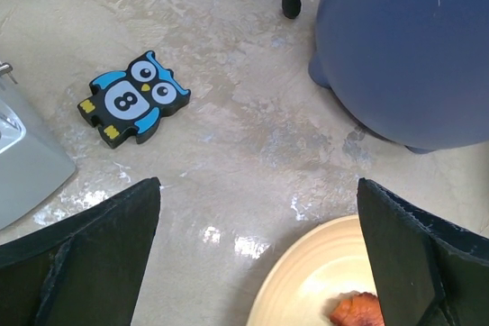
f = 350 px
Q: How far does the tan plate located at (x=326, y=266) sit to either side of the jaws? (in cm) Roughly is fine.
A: right: 5 cm
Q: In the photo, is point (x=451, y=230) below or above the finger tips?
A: below
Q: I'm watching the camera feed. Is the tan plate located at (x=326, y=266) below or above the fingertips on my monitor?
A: below
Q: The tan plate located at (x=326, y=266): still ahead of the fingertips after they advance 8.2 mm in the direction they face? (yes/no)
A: yes
